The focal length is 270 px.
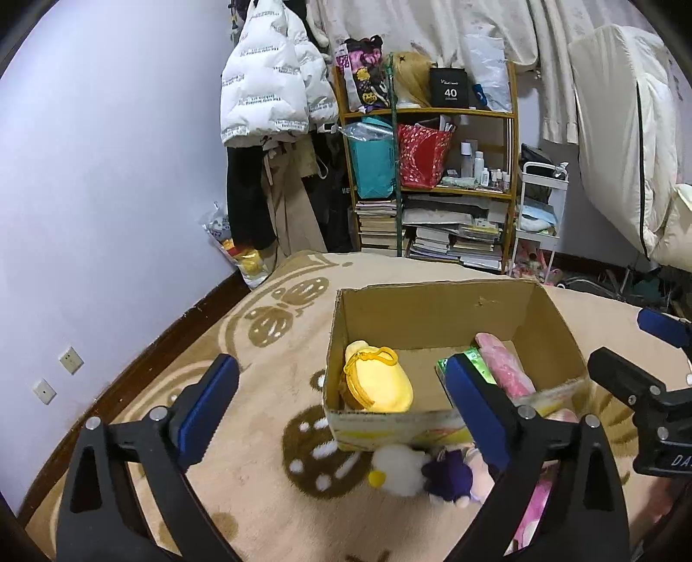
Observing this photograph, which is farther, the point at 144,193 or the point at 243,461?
the point at 144,193

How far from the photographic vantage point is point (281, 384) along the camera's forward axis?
0.324 metres

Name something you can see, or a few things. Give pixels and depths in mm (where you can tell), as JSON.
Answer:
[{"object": "yellow plush", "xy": [379, 383], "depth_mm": 250}, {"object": "wall", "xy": [108, 173]}, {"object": "white plush", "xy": [400, 469], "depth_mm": 186}]

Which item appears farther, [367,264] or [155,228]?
[155,228]

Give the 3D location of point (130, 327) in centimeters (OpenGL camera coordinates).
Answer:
(-89.2, -19.2, -85.0)

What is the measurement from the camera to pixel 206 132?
99.2cm

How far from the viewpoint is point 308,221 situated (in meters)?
1.138

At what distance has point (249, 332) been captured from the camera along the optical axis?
0.440 m

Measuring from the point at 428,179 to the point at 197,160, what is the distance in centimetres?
101.0

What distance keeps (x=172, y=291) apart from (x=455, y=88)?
1.428 m

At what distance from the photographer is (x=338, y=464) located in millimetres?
234

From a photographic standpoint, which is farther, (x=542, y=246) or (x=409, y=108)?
(x=542, y=246)

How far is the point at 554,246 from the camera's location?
2.679 ft

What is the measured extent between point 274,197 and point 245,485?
1038 millimetres

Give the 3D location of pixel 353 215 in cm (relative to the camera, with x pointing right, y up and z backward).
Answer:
(5.0, 29.5, -114.8)

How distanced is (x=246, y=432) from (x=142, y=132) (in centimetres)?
115.0

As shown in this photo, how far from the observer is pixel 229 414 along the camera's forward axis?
0.950 ft

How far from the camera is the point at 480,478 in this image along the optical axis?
16.0cm
